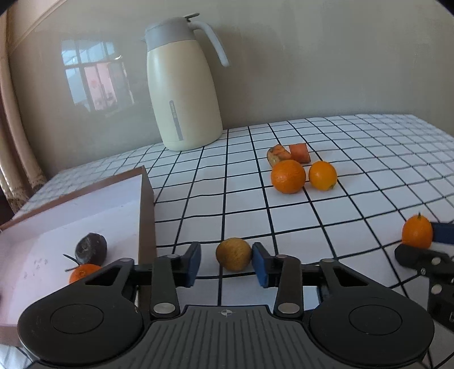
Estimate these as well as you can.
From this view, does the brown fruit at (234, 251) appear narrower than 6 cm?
Yes.
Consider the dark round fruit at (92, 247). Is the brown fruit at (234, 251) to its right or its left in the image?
Right.
